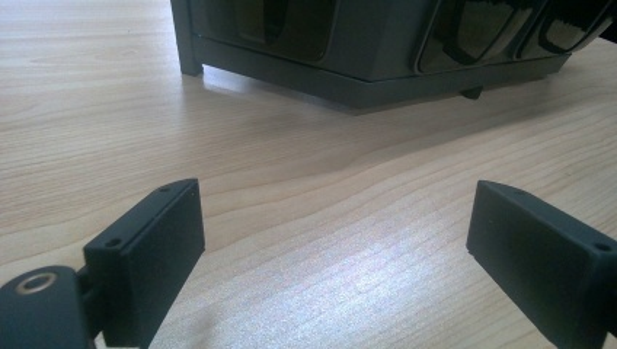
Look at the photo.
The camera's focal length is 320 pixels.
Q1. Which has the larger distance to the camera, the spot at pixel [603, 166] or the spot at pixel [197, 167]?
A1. The spot at pixel [603, 166].

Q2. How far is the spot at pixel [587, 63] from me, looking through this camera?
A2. 32.2 cm.

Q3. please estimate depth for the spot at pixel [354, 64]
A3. 16.1 cm.

